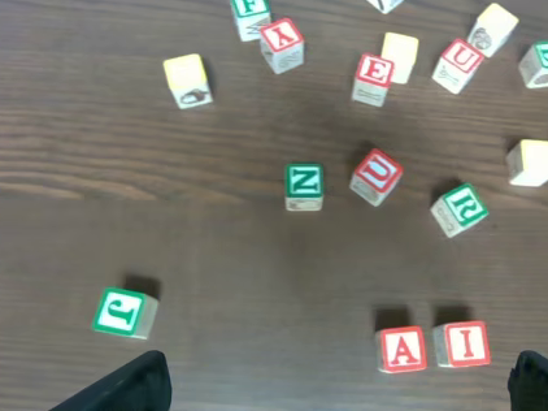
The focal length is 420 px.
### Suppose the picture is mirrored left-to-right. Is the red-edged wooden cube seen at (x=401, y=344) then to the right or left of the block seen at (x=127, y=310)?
left

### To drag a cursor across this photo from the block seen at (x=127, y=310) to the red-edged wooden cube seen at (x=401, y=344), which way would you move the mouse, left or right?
right

